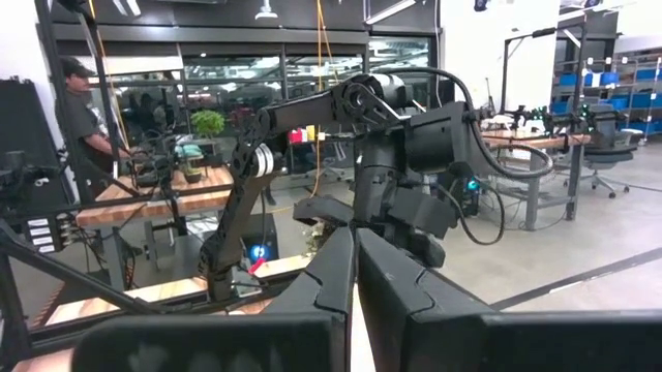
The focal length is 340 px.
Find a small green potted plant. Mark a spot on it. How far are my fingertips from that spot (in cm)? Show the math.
Where the fingertips would meet: pixel (361, 240), depth: about 10.9 cm
Small green potted plant: pixel (208, 120), depth: about 241.9 cm
Forward = object depth - fingertip depth = 241.9 - 10.9 = 231.0 cm
Right of the fingertips: about -87.8 cm
Down from the fingertips: about -46.7 cm
Total distance = sqrt(forward^2 + right^2 + down^2) = sqrt(231.0^2 + (-87.8)^2 + (-46.7)^2) = 251.5 cm
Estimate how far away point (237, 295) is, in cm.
74.3
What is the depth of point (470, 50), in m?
4.834
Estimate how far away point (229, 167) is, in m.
0.590
